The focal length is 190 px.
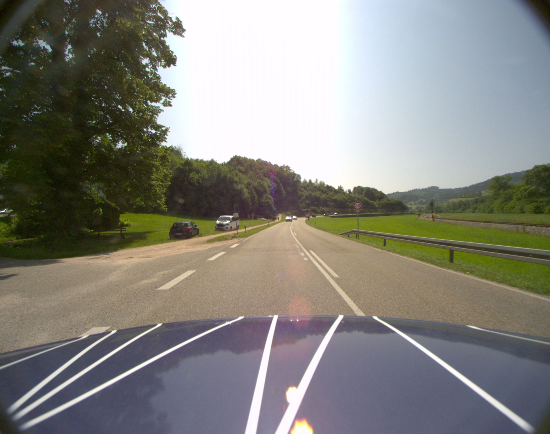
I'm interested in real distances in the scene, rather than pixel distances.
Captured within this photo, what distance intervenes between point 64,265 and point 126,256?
2214mm

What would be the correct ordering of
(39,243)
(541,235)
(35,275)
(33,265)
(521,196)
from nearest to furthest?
(35,275), (33,265), (39,243), (541,235), (521,196)

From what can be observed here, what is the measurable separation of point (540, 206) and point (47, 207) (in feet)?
362

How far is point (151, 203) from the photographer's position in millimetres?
17537

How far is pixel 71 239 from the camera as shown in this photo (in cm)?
1331

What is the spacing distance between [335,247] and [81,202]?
18652 millimetres

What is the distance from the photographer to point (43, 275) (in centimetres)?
628

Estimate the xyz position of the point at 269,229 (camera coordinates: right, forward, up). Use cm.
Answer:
(-92, 2634, -142)

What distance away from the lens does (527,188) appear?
218ft

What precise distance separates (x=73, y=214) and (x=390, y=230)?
31121 mm

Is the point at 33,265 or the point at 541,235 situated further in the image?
the point at 541,235

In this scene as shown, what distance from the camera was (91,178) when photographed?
50.0 ft

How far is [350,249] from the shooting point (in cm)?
1016

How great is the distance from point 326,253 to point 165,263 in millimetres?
6850

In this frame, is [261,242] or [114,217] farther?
[114,217]

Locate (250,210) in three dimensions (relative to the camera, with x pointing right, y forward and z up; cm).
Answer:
(-868, 6509, 285)

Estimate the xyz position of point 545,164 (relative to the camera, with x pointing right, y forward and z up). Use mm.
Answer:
(88659, 63687, 18053)

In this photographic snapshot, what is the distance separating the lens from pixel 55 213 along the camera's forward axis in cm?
1351

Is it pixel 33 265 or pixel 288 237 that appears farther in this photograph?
pixel 288 237

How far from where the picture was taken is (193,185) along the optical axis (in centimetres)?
5054

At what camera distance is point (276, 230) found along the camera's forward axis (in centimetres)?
2461

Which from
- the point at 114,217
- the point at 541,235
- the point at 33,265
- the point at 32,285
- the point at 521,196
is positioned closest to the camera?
the point at 32,285

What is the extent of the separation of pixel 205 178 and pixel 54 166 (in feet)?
132
